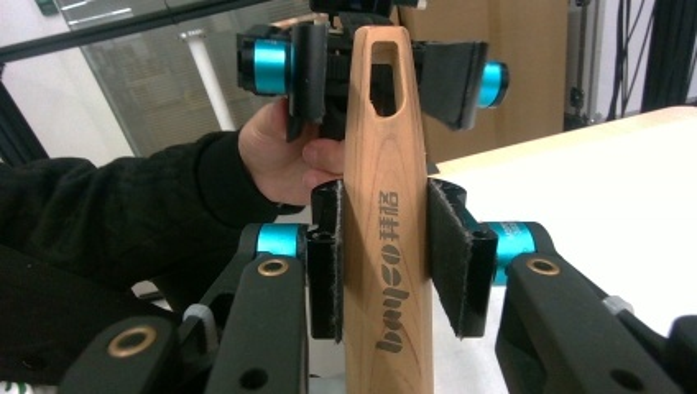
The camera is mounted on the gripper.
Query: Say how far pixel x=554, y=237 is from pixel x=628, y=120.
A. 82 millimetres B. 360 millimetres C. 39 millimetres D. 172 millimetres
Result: B
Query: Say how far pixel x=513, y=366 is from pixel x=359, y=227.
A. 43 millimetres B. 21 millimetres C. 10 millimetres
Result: A
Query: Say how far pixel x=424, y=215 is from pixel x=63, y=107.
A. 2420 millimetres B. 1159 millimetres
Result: A
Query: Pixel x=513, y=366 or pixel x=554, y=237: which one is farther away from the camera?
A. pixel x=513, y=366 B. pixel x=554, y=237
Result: B
